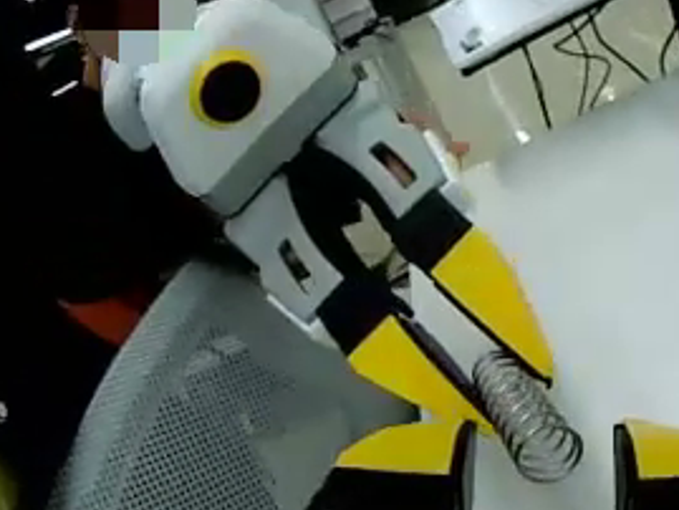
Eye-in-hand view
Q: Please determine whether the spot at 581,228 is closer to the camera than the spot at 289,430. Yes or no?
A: no
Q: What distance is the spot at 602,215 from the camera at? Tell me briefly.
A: Looks like 38.0 centimeters.
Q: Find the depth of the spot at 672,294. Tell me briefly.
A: Maybe 27.9 centimeters.
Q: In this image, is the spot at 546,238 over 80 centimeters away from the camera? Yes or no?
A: no
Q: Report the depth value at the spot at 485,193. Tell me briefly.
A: Approximately 51.8 centimeters.
